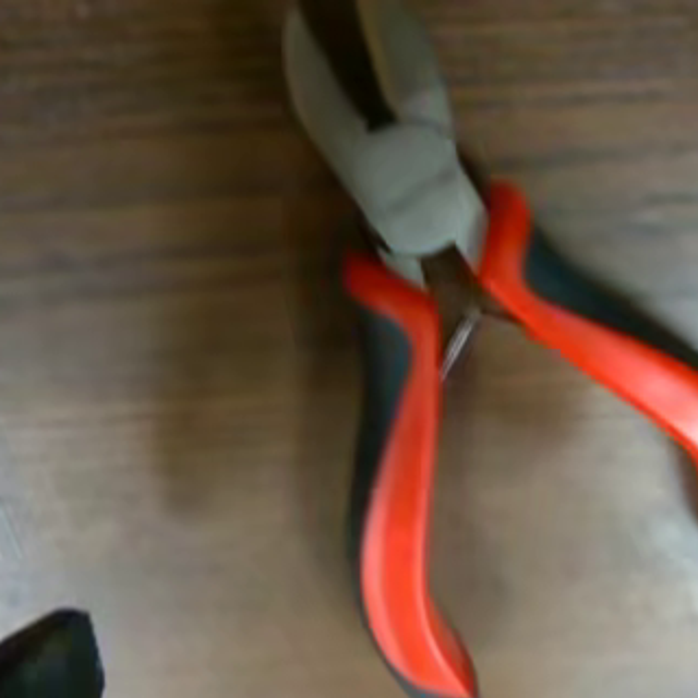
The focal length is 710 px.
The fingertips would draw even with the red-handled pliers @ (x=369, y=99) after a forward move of 1.5 cm.
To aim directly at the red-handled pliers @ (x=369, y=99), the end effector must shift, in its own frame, up.
